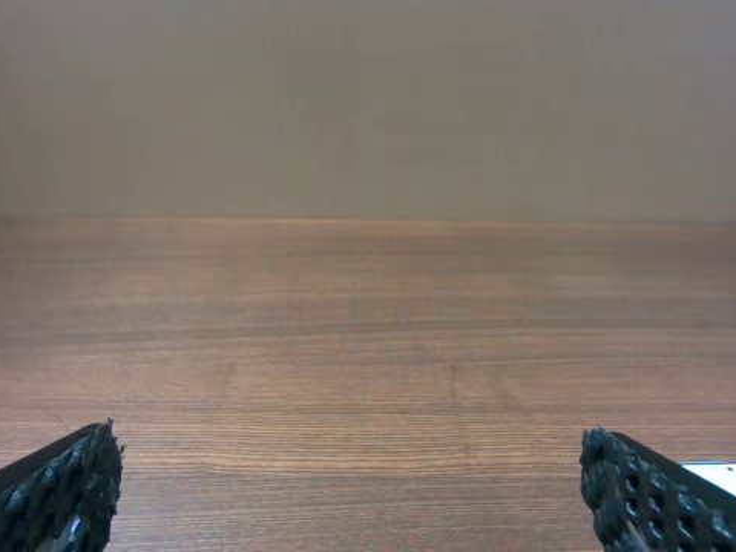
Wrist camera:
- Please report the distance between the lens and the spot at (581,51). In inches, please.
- 21.6in from the camera.
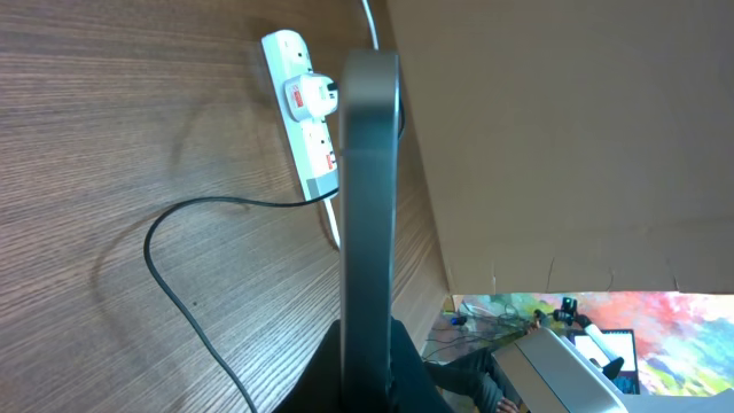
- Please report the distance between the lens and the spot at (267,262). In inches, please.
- 15.8in from the camera.
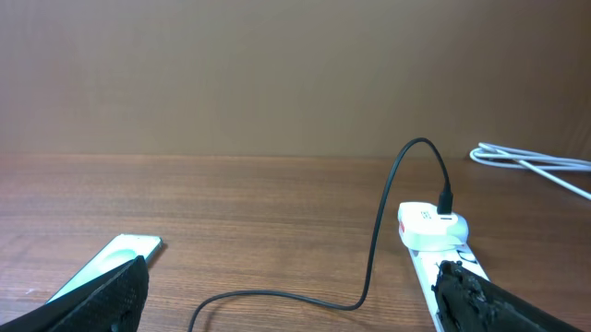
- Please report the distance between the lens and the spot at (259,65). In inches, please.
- 22.6in from the camera.
